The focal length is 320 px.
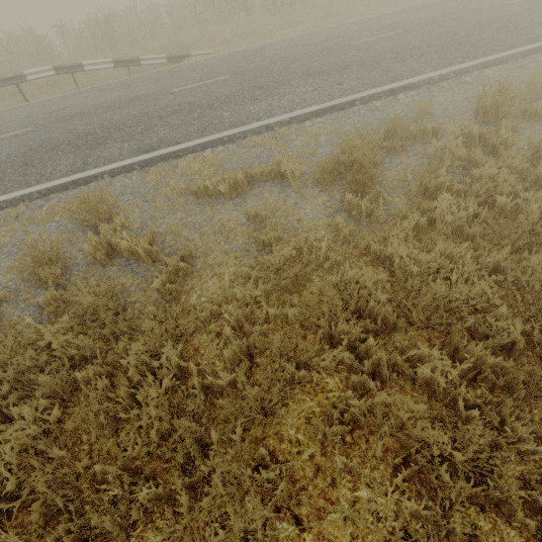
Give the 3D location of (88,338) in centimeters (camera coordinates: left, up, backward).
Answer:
(217, -80, -373)

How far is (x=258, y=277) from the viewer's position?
4.25 metres

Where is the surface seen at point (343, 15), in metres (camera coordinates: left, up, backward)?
(-3.39, 11.96, -14.31)

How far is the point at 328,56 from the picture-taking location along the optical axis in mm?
9247

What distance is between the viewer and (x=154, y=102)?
28.1ft

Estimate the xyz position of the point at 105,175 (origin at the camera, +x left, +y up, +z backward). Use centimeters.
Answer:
(347, 200, -641)

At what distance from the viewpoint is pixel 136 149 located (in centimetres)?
683

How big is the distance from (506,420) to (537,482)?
45 centimetres

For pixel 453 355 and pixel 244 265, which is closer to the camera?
pixel 453 355

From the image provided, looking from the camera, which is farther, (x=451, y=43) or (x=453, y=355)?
(x=451, y=43)

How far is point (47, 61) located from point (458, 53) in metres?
17.6

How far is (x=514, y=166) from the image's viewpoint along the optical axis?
478 cm

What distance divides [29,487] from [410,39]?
41.7 ft

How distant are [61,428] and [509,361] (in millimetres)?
4406

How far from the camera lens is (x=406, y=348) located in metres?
3.38

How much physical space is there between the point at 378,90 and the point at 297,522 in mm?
8167

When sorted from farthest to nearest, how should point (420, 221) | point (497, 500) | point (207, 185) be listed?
point (207, 185)
point (420, 221)
point (497, 500)

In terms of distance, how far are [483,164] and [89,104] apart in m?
10.5

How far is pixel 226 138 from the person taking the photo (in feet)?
22.3

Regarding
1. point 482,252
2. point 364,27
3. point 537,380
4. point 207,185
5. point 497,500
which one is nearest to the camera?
point 497,500

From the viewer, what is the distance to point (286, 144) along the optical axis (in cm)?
645

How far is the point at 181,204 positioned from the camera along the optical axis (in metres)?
5.37

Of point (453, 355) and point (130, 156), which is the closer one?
point (453, 355)
